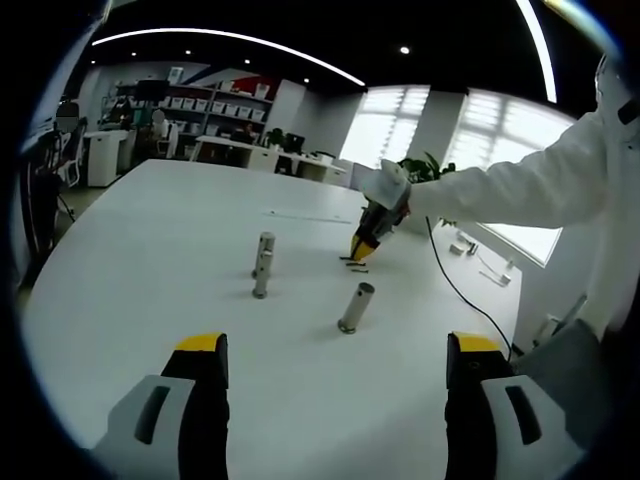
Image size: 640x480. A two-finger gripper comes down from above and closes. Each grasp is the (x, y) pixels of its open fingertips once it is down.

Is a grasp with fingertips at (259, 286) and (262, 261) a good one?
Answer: Yes

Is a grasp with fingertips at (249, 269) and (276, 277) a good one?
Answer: Yes

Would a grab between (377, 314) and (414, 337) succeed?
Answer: No

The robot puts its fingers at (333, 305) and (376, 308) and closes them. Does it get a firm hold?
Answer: Yes

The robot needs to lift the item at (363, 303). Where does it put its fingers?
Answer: [[340, 299], [372, 316]]

